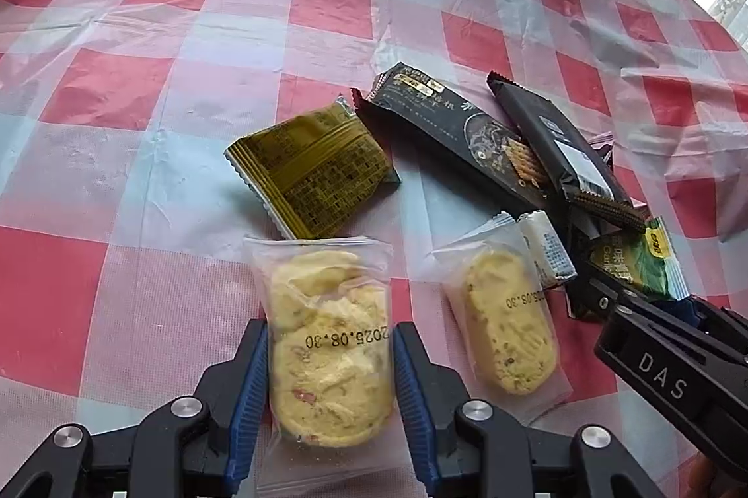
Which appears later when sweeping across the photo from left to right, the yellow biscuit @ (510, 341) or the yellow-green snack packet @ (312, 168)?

The yellow biscuit.

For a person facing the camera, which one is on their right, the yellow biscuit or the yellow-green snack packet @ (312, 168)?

The yellow-green snack packet.

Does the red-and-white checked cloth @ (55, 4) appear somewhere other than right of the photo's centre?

Yes.

